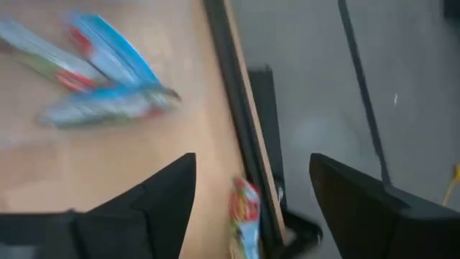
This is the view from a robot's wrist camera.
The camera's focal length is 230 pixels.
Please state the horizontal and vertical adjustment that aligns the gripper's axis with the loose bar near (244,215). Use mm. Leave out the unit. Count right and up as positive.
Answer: (8, -139)
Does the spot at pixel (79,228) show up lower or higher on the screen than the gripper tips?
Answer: lower
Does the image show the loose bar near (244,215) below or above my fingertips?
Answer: below
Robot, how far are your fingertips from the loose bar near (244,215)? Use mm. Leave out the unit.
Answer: 188
